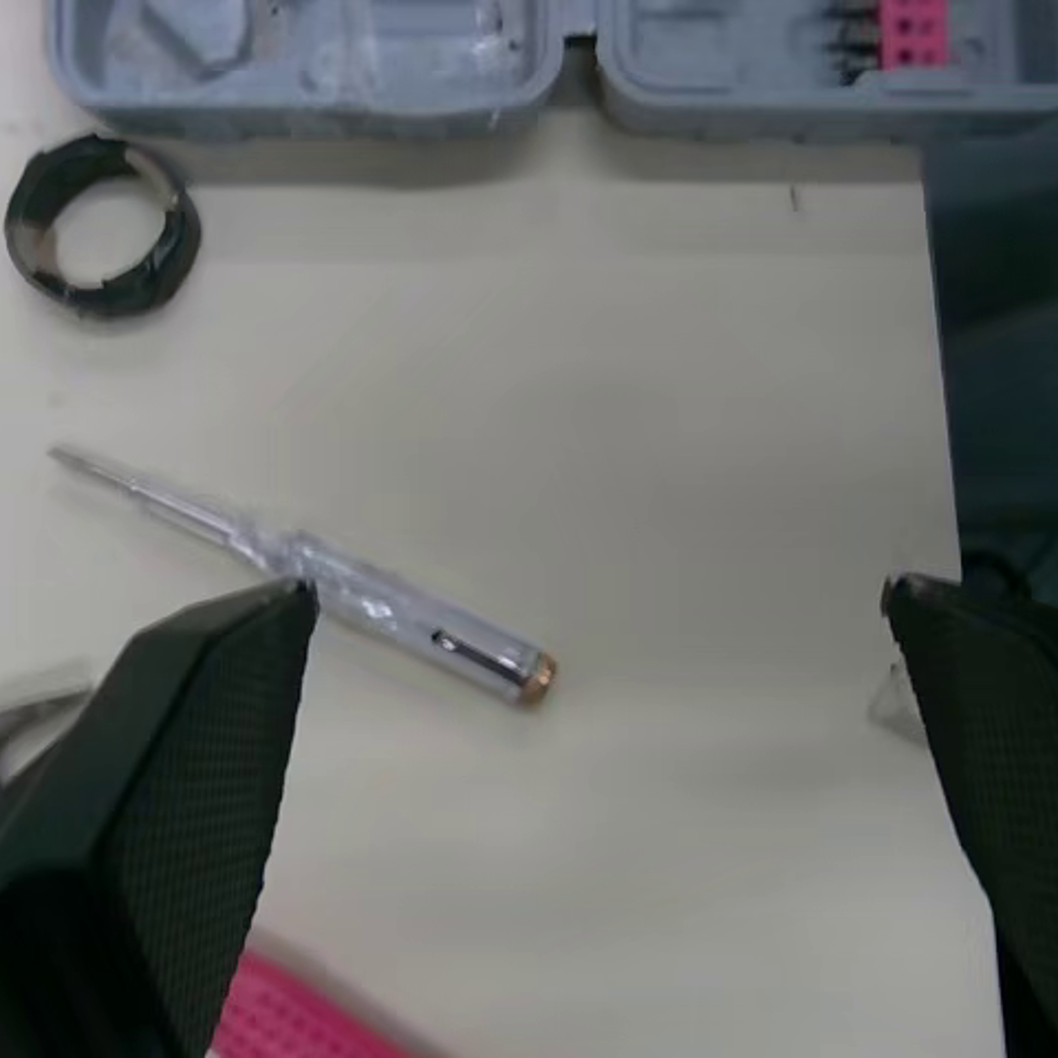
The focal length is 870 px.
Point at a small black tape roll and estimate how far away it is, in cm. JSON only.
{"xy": [100, 221], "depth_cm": 21.2}
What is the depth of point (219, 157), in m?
0.213
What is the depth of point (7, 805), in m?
0.060
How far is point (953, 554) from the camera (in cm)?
21.2
